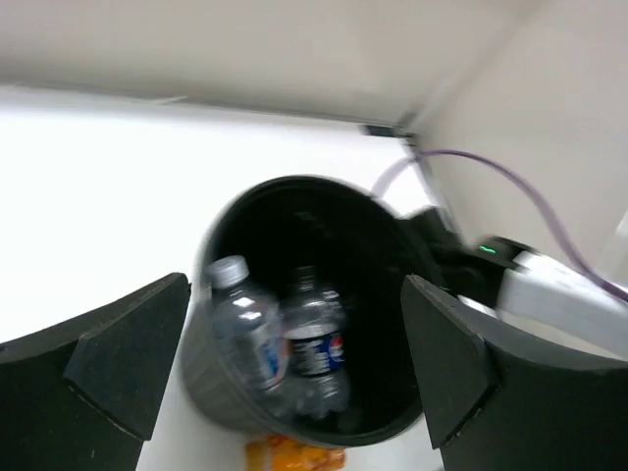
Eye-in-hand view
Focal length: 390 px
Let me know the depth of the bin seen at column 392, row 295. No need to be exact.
42 cm
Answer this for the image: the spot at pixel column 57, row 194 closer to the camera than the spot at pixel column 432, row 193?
yep
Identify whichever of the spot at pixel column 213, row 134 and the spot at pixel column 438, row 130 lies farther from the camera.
the spot at pixel column 438, row 130
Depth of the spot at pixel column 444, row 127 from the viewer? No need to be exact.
96 cm
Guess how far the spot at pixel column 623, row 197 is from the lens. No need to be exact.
66 cm
